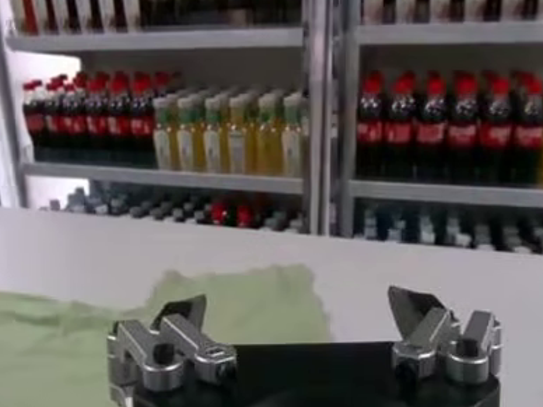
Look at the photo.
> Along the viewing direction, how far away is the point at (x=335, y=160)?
From the look of it, the point at (x=335, y=160) is 1.07 m from the camera.
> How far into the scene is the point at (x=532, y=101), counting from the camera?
The photo places the point at (x=532, y=101) at a depth of 0.97 m.
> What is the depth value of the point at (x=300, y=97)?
From the lens, the point at (x=300, y=97) is about 1.16 m away.
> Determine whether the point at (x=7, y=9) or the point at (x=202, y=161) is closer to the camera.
Of the point at (x=7, y=9) and the point at (x=202, y=161), the camera is closer to the point at (x=202, y=161).
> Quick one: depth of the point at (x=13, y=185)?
The depth of the point at (x=13, y=185) is 2.27 m.
